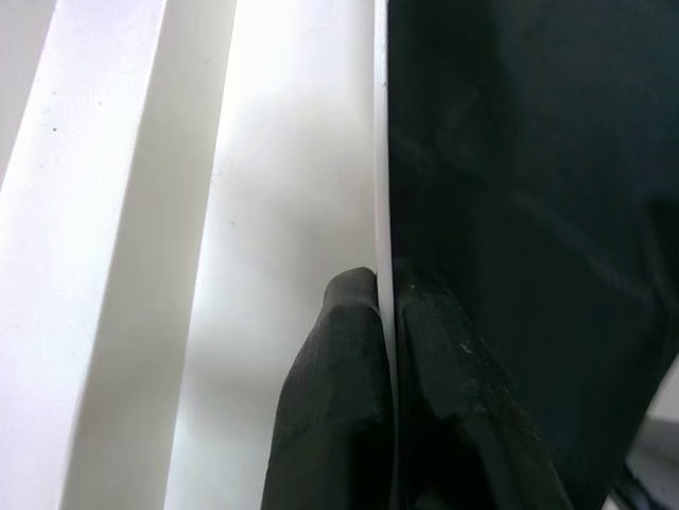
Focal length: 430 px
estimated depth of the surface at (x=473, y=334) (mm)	68
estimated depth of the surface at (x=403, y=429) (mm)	66
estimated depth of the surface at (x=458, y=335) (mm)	65
